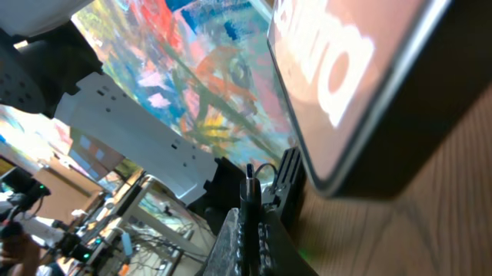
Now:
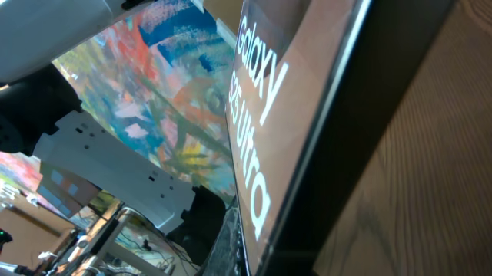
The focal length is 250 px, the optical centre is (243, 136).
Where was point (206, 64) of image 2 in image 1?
[231, 32]
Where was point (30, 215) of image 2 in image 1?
[63, 176]
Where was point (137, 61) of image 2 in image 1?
[160, 28]
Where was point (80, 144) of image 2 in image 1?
[101, 107]
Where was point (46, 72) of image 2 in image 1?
[65, 29]
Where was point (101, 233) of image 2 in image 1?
[126, 197]
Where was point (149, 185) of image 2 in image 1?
[171, 154]
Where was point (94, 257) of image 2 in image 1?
[120, 219]
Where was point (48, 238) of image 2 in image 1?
[79, 197]
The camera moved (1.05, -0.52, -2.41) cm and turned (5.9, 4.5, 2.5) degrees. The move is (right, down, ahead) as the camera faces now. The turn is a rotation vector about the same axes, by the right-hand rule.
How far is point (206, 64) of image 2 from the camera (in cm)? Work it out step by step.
Same point in image 1: (231, 32)
Lens distortion: small
With the camera's turn undone = (231, 32) rotated by (-5.9, -4.5, -2.5) degrees = (208, 61)
Disparity in y = 61 - 64 = -3 px, too small to triangulate
Estimated depth: about 87.4 cm
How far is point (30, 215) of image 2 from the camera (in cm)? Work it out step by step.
Same point in image 1: (63, 176)
Lens distortion: small
With the camera's turn undone = (63, 176) rotated by (-5.9, -4.5, -2.5) degrees = (29, 216)
Disparity in x = 29 - 30 = -1 px, too small to triangulate
Estimated depth: about 310.3 cm
